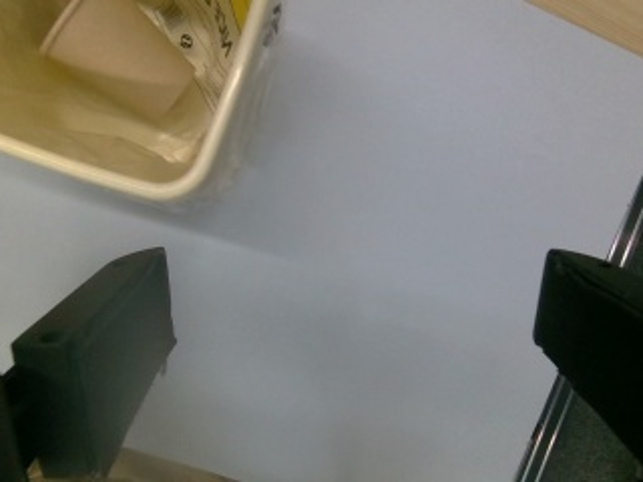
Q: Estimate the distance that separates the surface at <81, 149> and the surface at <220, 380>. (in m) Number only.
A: 0.234
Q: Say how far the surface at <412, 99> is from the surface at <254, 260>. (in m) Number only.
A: 0.196
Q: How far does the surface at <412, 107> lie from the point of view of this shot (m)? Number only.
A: 0.380
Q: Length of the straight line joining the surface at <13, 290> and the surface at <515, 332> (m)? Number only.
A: 0.448
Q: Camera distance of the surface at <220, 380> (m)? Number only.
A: 0.390
